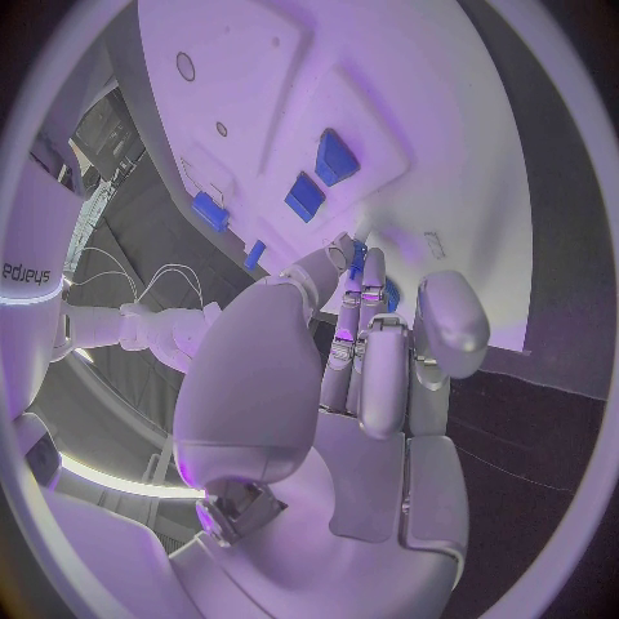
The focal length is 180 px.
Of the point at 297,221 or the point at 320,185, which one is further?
the point at 297,221

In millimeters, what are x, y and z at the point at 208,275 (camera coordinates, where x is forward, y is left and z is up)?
(1138, 762, 204)

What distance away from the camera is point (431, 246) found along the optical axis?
3.75 inches

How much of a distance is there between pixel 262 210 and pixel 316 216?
0.280ft

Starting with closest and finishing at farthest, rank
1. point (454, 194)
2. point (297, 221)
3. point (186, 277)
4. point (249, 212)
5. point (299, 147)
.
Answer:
1. point (454, 194)
2. point (299, 147)
3. point (297, 221)
4. point (249, 212)
5. point (186, 277)

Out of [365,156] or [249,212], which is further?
[249,212]

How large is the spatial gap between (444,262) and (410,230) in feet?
0.096

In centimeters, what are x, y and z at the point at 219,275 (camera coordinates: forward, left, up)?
(117.2, 68.2, 20.5)

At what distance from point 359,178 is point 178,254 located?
144.9cm

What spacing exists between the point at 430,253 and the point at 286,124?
11.2 cm

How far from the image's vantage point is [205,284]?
111.9 centimetres

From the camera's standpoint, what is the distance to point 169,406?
3.456 feet

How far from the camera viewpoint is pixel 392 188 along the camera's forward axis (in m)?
0.084

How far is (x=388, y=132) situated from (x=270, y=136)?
7.6 cm

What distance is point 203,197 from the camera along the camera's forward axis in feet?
0.748

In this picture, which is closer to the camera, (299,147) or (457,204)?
(457,204)

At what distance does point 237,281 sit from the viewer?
4.000ft

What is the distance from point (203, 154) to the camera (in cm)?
14.5

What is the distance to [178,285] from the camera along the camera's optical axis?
1.059 meters

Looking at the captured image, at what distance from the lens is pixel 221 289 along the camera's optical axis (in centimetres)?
115.9

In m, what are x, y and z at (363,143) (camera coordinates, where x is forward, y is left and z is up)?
(0.068, -0.024, 0.064)

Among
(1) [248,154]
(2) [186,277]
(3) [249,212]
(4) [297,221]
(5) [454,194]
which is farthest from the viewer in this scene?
(2) [186,277]
